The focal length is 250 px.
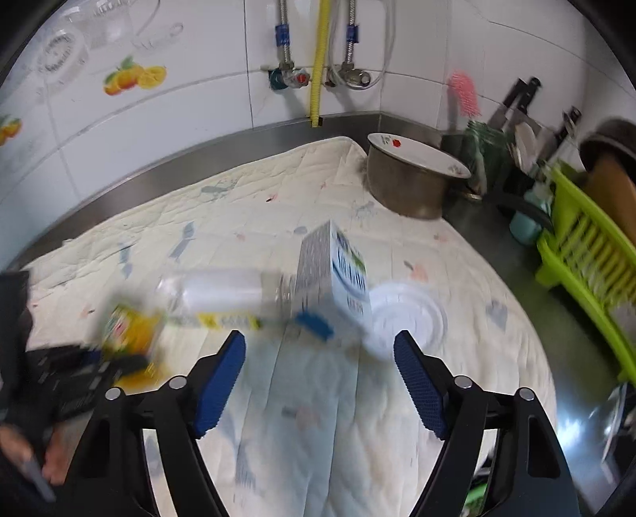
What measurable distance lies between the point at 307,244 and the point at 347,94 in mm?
396

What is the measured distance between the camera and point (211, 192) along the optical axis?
0.366 m

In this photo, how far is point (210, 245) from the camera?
0.325 metres

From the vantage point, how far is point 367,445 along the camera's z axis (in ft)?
0.530

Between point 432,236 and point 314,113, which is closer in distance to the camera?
point 432,236

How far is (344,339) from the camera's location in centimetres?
20.2

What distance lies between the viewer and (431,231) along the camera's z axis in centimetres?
34.6

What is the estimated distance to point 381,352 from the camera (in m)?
0.220

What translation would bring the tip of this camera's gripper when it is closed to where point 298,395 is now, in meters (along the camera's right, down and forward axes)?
(-0.018, 0.073, 0.065)

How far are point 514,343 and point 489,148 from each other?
384 mm

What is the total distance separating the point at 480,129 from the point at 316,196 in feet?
1.200

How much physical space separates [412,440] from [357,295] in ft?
0.458

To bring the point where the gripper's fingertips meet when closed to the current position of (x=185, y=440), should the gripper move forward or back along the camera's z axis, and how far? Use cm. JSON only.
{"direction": "back", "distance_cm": 8.2}

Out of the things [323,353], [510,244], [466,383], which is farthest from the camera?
[510,244]

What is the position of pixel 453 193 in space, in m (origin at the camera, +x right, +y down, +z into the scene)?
(0.210, -0.119, 0.322)

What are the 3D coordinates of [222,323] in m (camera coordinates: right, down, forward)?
(-0.094, 0.052, 0.225)

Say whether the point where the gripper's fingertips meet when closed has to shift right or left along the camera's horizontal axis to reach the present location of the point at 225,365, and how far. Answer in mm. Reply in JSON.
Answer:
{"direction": "left", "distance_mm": 38}

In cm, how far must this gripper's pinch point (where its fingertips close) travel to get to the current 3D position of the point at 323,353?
10.2

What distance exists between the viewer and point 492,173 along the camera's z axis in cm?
39.1

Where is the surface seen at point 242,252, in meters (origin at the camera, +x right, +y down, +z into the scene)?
(-0.100, -0.024, 0.314)

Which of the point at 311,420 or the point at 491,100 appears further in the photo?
the point at 491,100

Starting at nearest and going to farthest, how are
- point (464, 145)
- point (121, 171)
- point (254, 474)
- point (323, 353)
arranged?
point (254, 474)
point (323, 353)
point (121, 171)
point (464, 145)

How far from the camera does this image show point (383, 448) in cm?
15.9

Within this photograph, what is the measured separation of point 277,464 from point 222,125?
0.457 meters

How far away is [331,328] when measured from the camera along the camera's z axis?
192 mm

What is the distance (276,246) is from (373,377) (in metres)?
0.205

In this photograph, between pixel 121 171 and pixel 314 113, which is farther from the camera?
pixel 314 113
